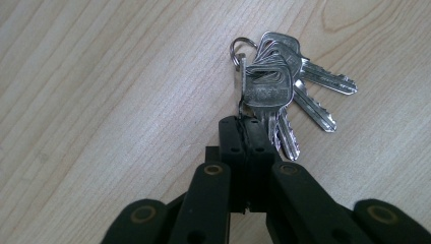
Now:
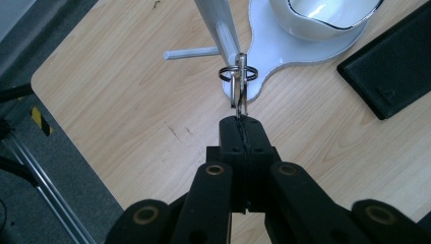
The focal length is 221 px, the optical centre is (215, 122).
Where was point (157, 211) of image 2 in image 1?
on the gripper
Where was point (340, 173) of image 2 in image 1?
[327, 105]
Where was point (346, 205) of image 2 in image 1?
[344, 190]
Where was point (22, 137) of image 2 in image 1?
out of view
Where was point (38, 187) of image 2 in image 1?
out of view
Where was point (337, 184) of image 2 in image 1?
[322, 136]
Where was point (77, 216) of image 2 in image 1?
out of view
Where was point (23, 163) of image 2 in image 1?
out of view
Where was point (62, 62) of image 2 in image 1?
out of view
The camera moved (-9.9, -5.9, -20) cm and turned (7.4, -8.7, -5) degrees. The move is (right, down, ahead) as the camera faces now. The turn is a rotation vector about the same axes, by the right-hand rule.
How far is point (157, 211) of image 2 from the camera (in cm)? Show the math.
Match in image 1: it moves with the camera, so can't triangulate
Depth by eye ≈ 5.8 cm
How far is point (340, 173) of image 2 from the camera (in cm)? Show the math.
Match in image 1: (327, 105)
Lens distortion: small
With the camera's turn undone = (327, 105) rotated by (-7.4, 8.7, 5) degrees = (373, 146)
Disparity in x = 373 − 340 = 33 px
Pixels from centre = 373 − 215 = 158 px
Depth = (focal length × move right − pixels from centre × move ahead) ÷ disparity = (221 × (-9.9) − 158 × (-20)) ÷ 33 = (-2187.9 − (-3160)) ÷ 33 = 972.1 ÷ 33 = 29.5 cm
